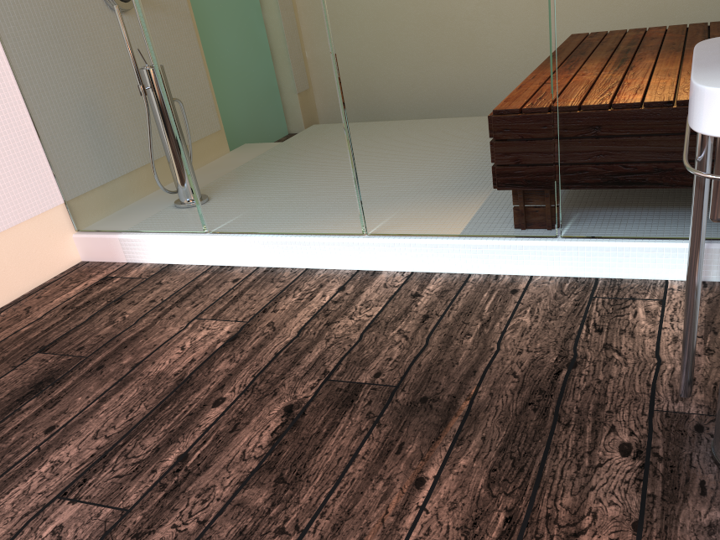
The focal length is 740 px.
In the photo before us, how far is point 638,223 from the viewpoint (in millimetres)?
2297

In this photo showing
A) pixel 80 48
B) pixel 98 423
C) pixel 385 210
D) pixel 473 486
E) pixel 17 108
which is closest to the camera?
pixel 473 486

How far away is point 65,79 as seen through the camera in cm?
288

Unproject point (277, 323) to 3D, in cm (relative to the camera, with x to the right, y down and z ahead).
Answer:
(-27, 17, 243)

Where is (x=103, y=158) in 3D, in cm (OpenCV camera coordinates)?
(-101, -43, 299)

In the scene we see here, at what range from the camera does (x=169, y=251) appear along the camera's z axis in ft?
10.0

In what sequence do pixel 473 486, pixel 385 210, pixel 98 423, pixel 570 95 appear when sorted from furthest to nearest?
pixel 385 210
pixel 570 95
pixel 98 423
pixel 473 486

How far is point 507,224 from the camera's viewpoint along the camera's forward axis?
97.1 inches

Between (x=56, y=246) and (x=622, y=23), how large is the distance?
7.66 feet

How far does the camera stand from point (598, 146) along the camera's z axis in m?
2.24

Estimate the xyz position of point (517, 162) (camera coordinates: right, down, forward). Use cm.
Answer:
(50, -34, 236)

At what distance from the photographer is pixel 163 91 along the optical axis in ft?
9.01

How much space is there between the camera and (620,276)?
237cm

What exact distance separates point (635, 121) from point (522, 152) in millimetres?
344

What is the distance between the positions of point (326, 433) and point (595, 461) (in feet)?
2.10

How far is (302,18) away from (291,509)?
156 centimetres

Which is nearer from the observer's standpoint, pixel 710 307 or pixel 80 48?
pixel 710 307

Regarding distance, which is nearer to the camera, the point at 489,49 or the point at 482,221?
the point at 489,49

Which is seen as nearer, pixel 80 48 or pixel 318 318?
pixel 318 318

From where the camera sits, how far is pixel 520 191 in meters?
2.40

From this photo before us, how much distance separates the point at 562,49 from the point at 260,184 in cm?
117

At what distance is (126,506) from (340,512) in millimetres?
506

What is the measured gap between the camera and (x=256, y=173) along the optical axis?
2747 millimetres
